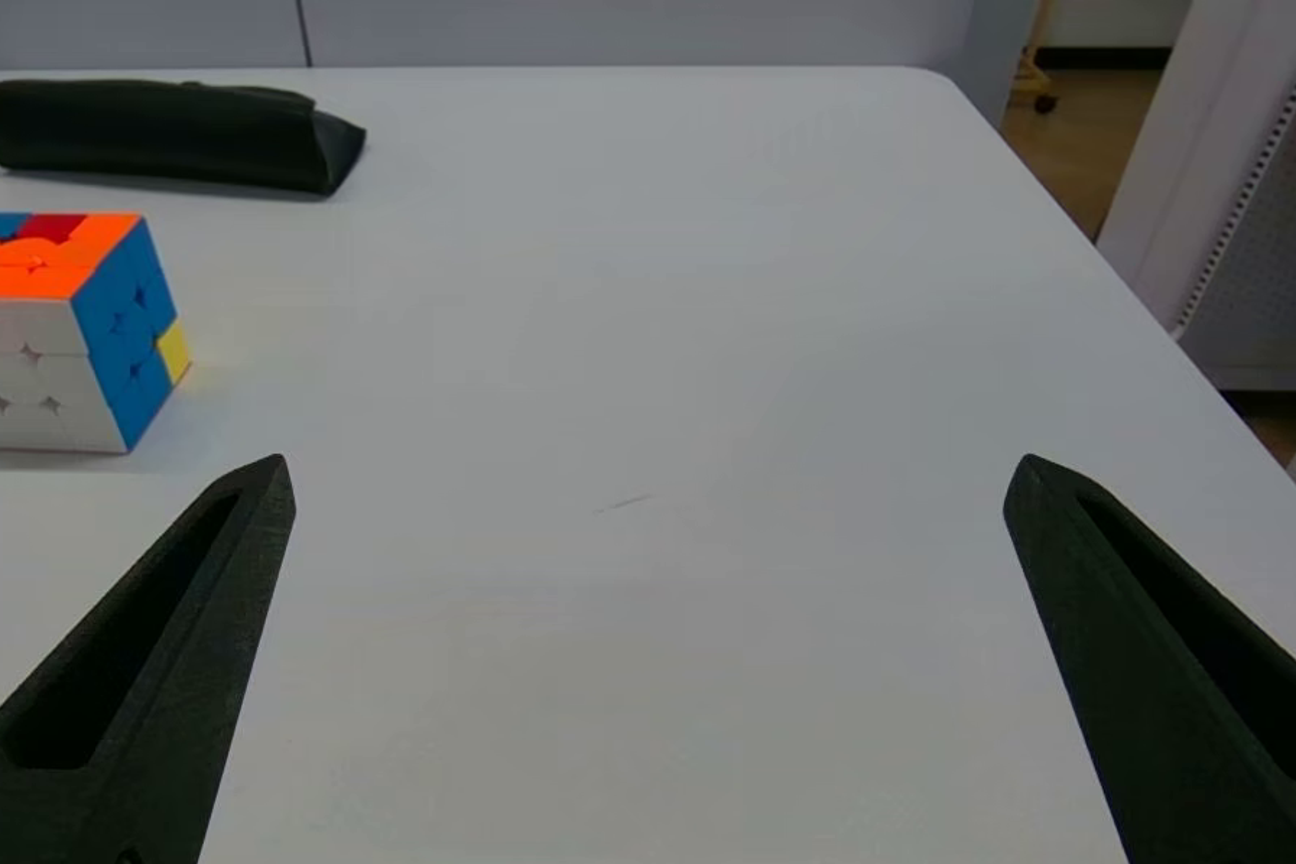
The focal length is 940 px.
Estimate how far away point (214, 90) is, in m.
0.469
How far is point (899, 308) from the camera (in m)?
0.399
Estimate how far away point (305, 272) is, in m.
0.420
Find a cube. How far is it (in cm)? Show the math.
Pixel: (38, 325)
Edges: (37, 214), (37, 451)
Size in pixels = 451 − 214 = 237 px
True size ≈ 8.3 cm
Depth = focal length × true size ÷ size in pixels = 940 × 8.3 ÷ 237 = 32.9 cm
